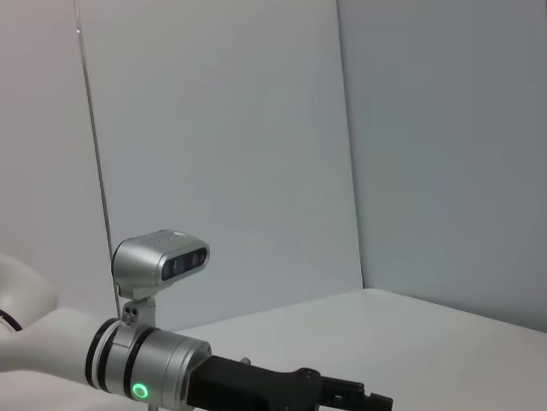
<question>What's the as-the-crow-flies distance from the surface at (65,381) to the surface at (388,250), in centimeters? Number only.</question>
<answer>51.2</answer>
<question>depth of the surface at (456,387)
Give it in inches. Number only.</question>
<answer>23.3</answer>
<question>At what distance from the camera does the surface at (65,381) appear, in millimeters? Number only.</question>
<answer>739</answer>
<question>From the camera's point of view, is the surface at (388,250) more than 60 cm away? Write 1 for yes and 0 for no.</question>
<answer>1</answer>
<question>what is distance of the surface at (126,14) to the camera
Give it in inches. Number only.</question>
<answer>33.9</answer>
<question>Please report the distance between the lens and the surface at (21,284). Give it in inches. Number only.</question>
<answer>20.1</answer>
